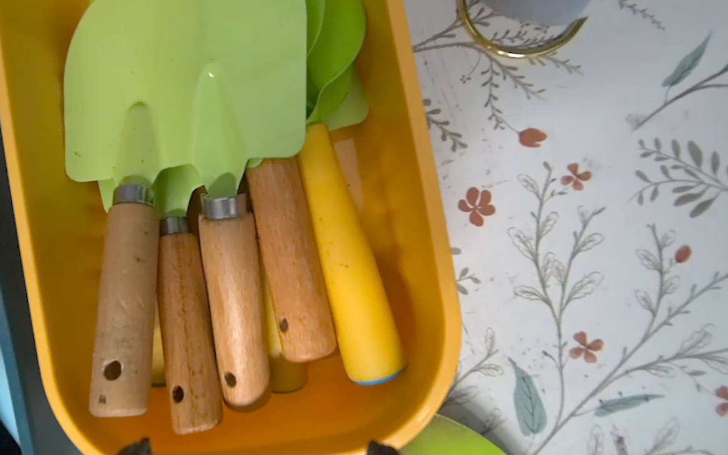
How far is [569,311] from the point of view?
231 millimetres

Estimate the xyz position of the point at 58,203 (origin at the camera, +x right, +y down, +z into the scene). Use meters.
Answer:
(-0.136, -0.010, 0.161)

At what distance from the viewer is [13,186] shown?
14.2 cm

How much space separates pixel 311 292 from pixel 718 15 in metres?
0.224

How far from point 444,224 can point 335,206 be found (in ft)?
0.139

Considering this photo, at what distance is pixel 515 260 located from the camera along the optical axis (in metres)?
0.229

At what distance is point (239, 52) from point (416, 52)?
0.102m

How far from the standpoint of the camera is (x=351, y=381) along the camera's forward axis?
7.54 inches

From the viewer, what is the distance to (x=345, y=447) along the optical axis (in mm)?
157

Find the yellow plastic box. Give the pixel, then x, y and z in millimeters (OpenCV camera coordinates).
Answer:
(19,57), at (-148, -69, 151)

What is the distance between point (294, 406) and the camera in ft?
0.605

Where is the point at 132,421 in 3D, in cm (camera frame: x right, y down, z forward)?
(-9.9, 7.8, 16.2)

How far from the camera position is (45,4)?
16.8 centimetres

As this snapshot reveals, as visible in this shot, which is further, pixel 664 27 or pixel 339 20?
pixel 664 27

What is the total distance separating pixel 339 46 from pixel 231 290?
10.3 centimetres

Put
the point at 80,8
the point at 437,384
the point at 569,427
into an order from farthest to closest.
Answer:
1. the point at 569,427
2. the point at 80,8
3. the point at 437,384

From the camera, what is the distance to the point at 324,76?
0.572 feet

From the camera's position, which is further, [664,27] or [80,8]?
[664,27]
